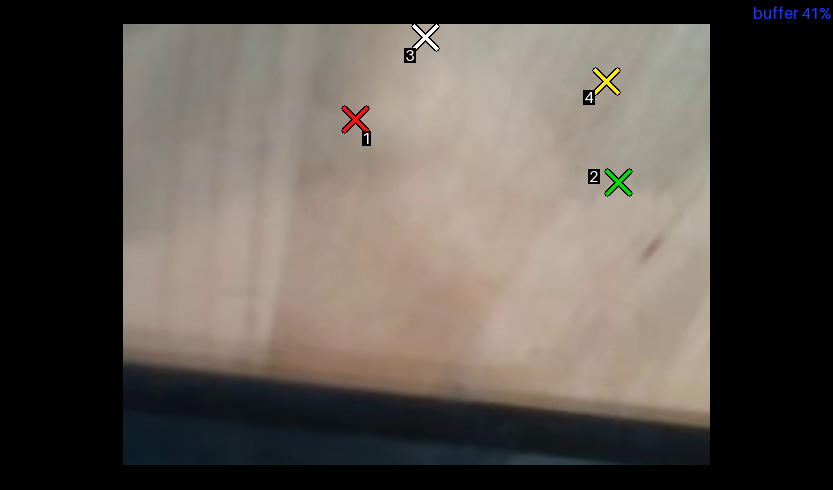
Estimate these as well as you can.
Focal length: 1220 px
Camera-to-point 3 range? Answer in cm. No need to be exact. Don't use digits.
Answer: ten centimetres
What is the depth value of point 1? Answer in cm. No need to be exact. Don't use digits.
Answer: eleven centimetres
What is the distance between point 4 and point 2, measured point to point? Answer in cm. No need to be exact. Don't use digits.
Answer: one centimetre
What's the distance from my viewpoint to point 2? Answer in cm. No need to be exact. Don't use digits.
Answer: twelve centimetres
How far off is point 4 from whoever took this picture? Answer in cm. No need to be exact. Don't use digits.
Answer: eleven centimetres
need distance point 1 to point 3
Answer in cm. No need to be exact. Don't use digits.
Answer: one centimetre
